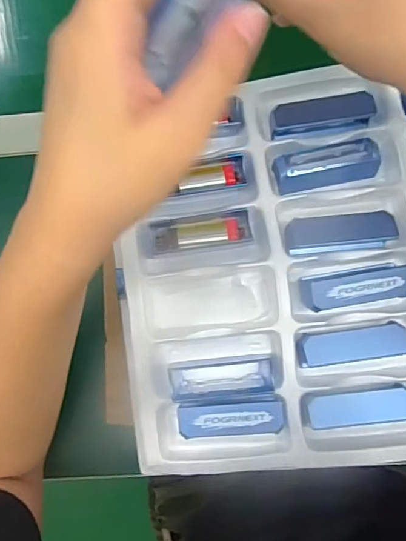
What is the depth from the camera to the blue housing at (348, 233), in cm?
36.0
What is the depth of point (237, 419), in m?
0.345
